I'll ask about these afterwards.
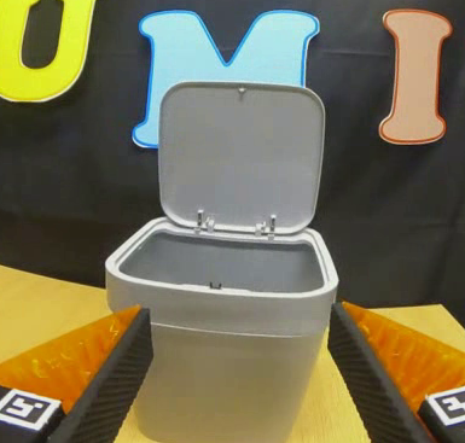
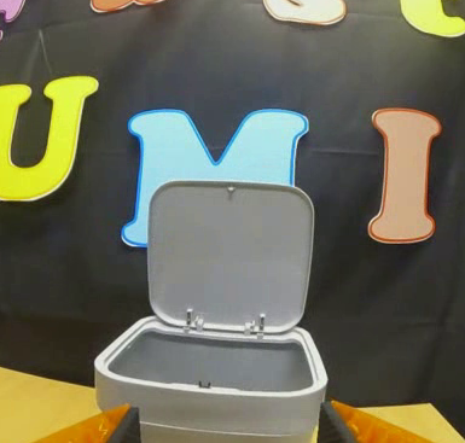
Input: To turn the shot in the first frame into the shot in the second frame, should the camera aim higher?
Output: Yes
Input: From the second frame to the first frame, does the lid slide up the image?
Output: Yes
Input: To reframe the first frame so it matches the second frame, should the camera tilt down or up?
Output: Up
